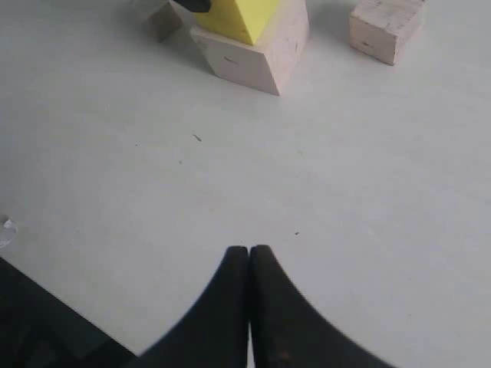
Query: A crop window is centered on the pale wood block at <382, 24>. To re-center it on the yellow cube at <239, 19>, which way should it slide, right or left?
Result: left
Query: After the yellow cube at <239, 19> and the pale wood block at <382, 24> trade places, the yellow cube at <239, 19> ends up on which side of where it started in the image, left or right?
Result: right
